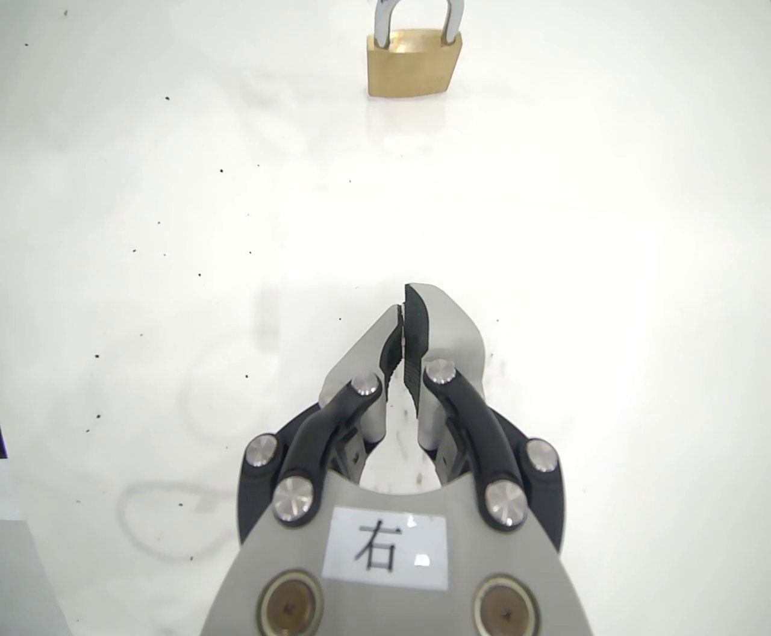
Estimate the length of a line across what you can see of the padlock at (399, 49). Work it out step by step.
Real span ~ 4.6 cm
Edges: (366, 49), (461, 49)
Apparent span = 461 - 366 = 95 px
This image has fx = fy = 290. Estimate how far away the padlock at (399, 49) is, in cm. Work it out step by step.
Depth = focal length * real span / apparent span = 290 * 4.6 / 95 = 14.0 cm
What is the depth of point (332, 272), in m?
0.16
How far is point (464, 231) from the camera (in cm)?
16.2
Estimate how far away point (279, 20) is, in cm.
15.5
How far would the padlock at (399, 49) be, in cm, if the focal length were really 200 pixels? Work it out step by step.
Depth = focal length * real span / apparent span = 200 * 4.6 / 95 = 9.7 cm
